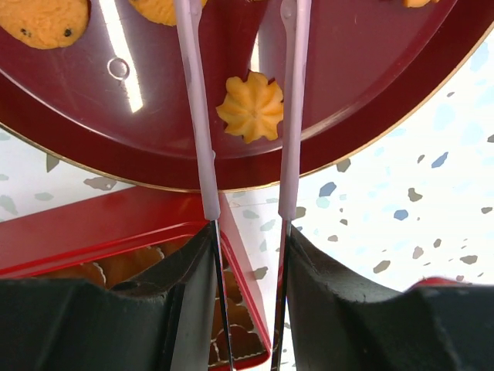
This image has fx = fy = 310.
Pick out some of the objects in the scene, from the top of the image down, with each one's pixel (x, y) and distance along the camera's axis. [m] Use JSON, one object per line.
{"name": "round orange cookie", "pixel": [38, 24], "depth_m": 0.141}
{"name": "dark red round tray", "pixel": [113, 102], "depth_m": 0.174}
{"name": "orange flower-shaped cookie", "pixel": [252, 110], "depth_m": 0.178}
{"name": "red object", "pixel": [93, 229], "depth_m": 0.187}

